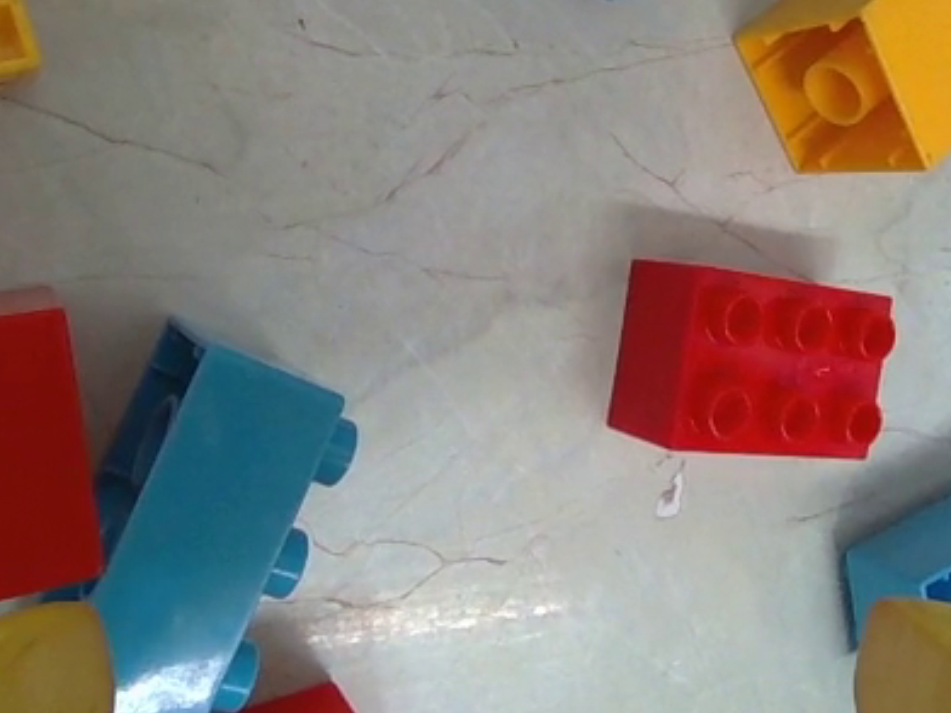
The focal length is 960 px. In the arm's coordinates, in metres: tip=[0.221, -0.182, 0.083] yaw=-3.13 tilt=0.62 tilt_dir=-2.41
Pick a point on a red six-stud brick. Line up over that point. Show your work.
Red six-stud brick: at (750, 360)
Where the gripper would land: (282, 496)
Error right in the image ≈ 0.077 m
Error up in the image ≈ 0.018 m
Image right, in the arm's axes = (cos(yaw), sin(yaw)) = (cos(-3.13), sin(-3.13)) = (-1.000, -0.012)
Image up, in the arm's axes = (-sin(yaw), cos(yaw)) = (0.012, -1.000)
Move = error right · image right + error up · image up = 0.077 · (-1.000, -0.012) + 0.018 · (0.012, -1.000) = (-0.077, -0.019) m
New position = tip + move = (0.221, -0.182) + (-0.077, -0.019) = (0.144, -0.201) m
Length of the move = √((-0.077)² + (-0.019)²) = 0.079 m
Lined up to begin with (within 0.02 m)? 0.079 ≥ 0.02, so no
